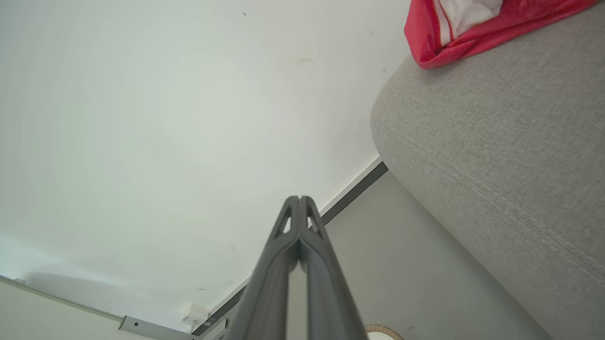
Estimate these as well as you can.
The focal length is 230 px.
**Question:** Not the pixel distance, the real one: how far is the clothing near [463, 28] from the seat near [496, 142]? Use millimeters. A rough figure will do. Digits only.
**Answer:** 144

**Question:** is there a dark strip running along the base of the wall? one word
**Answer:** Yes

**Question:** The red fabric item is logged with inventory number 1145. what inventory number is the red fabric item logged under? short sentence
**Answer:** The red fabric item is logged under inventory number 1145.

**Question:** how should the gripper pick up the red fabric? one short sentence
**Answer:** Pinch a loose fold or edge and lift slowly so it doesn't snag or drag.

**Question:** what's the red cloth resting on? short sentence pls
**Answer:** It's resting on a grey upholstered piece of furniture that looks like a sofa.

